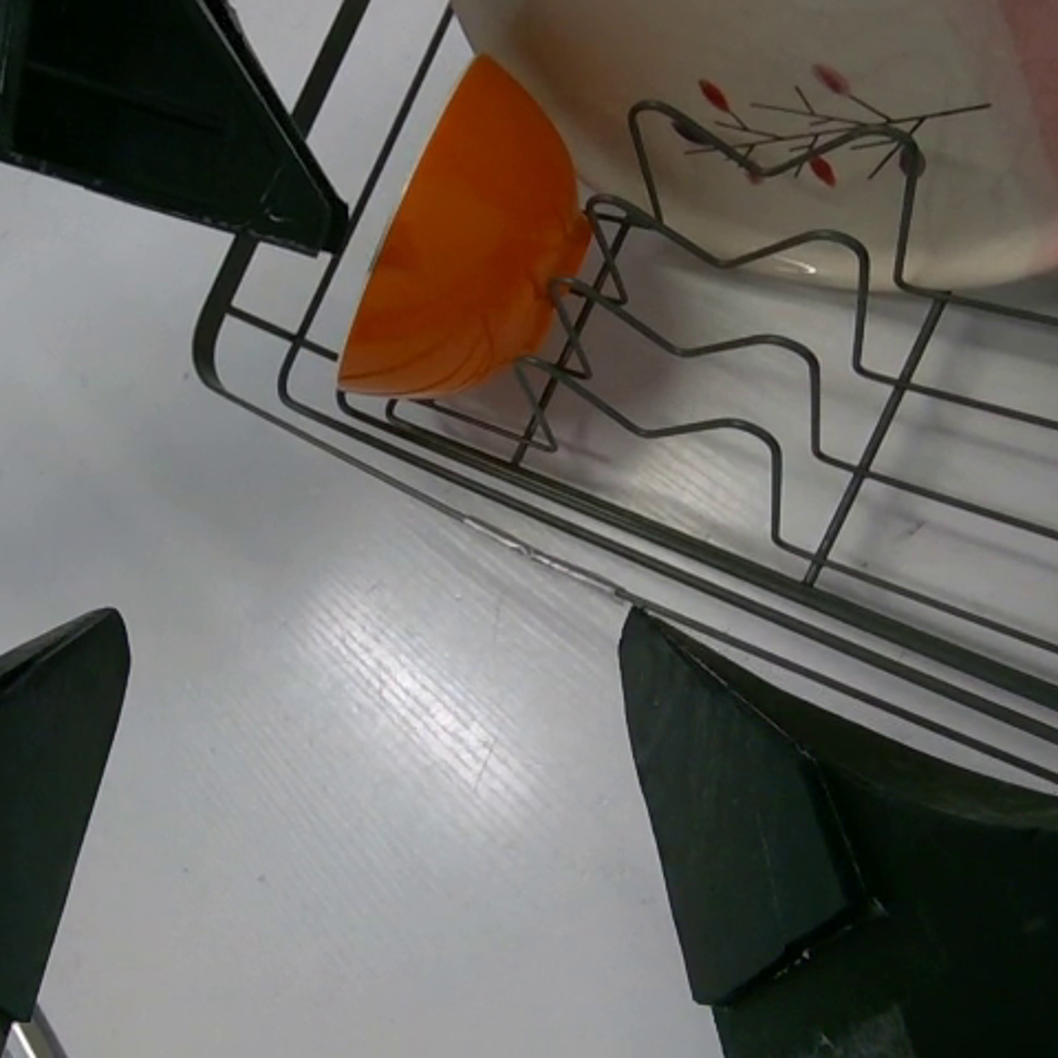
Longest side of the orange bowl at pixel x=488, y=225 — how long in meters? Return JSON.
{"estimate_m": 0.093}
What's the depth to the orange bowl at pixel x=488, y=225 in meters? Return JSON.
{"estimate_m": 0.251}
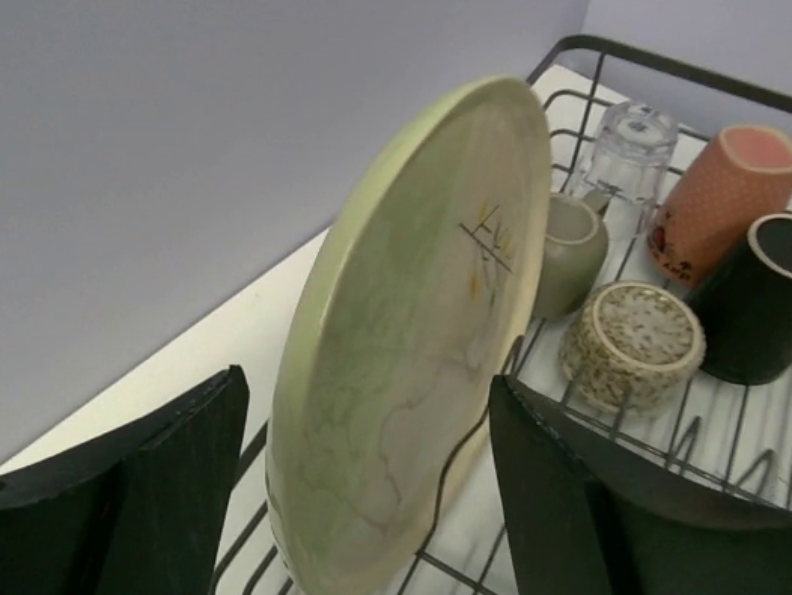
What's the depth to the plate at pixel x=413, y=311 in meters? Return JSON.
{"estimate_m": 0.202}
